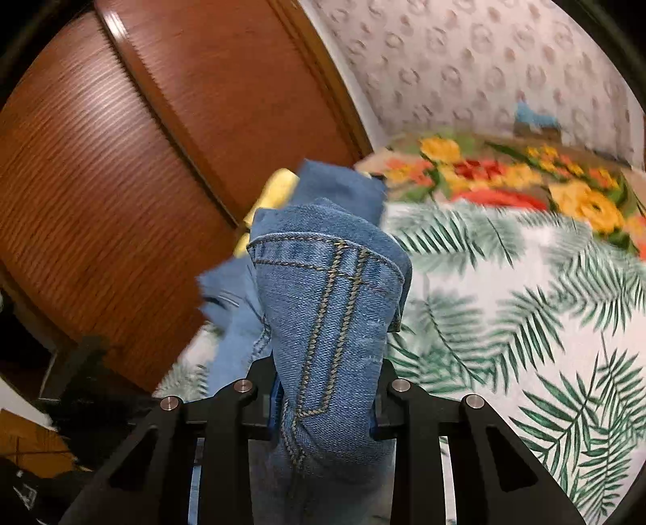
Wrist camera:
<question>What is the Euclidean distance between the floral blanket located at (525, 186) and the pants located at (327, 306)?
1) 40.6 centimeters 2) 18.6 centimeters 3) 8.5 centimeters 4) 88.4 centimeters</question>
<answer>4</answer>
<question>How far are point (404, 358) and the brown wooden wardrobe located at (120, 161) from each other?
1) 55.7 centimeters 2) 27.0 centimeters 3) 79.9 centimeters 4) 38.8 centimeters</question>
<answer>3</answer>
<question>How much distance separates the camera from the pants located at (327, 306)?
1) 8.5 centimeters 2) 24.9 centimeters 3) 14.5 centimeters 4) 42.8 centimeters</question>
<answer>1</answer>
